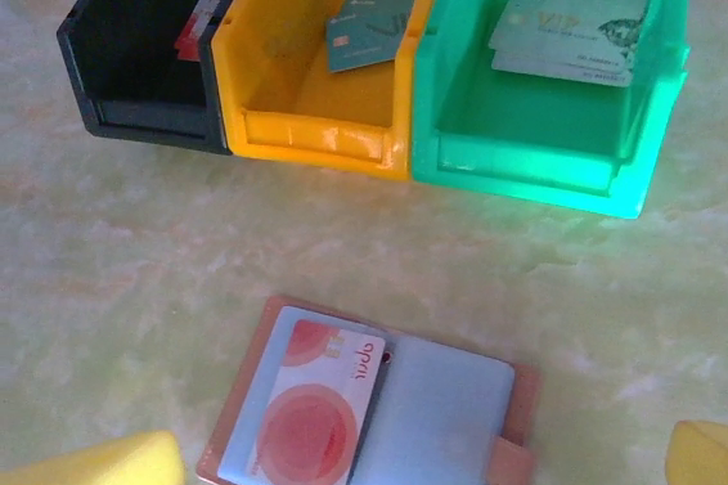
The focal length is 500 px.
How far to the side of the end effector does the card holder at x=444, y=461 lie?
0.012 metres to the right

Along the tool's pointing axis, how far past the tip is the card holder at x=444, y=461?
0.102 metres

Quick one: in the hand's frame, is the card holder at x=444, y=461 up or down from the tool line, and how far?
0.112 metres down

